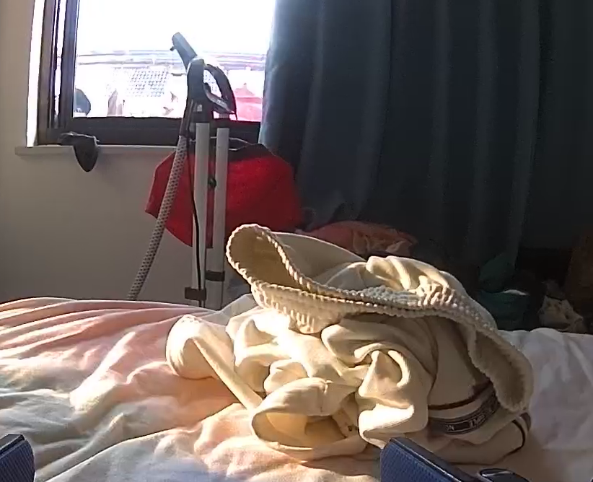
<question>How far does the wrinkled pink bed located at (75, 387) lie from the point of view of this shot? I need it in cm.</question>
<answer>roughly 48.1 centimeters</answer>
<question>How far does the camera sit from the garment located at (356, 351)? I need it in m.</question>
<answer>roughly 0.463 meters</answer>
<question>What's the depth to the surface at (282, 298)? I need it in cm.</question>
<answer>roughly 48.7 centimeters</answer>
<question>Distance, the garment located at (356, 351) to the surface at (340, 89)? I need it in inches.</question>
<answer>roughly 53.3 inches</answer>
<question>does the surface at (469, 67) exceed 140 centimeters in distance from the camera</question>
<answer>yes</answer>
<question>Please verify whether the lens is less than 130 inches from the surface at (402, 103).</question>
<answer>yes</answer>
